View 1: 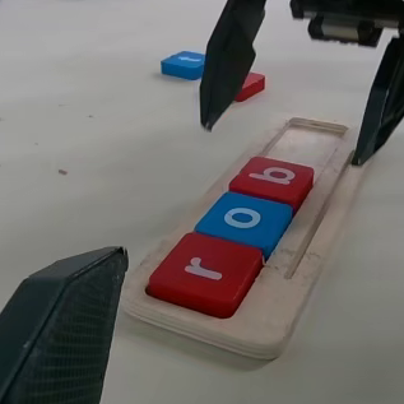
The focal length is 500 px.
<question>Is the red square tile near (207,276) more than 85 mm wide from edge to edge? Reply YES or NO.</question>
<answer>NO.</answer>
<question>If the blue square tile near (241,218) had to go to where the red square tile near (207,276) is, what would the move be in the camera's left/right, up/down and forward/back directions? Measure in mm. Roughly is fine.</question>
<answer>left 11, down 22, back 29</answer>
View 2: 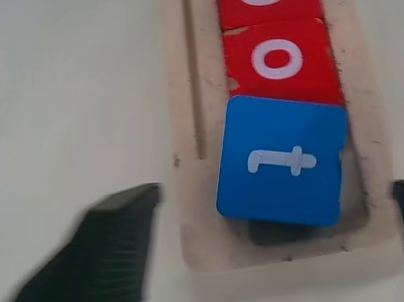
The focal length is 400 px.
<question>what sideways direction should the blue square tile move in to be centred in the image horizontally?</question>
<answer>left</answer>
